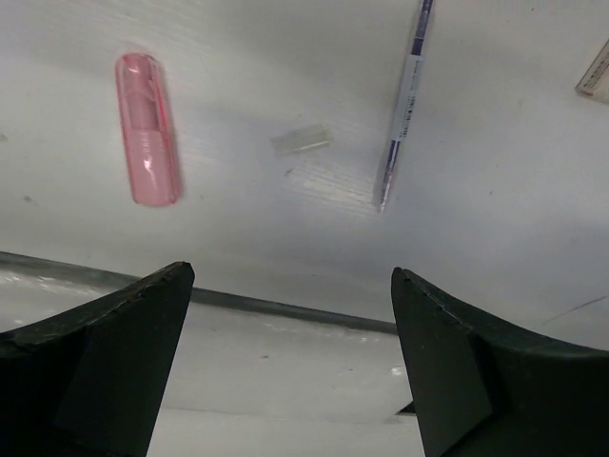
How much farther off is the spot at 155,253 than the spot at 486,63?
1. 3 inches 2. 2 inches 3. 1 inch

2

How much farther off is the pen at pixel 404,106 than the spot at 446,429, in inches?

5 inches.

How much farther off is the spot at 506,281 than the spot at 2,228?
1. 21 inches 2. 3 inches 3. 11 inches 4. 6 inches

2

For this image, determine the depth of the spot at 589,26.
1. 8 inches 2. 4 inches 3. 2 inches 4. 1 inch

1

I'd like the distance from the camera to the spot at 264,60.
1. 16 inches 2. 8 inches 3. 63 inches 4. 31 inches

2

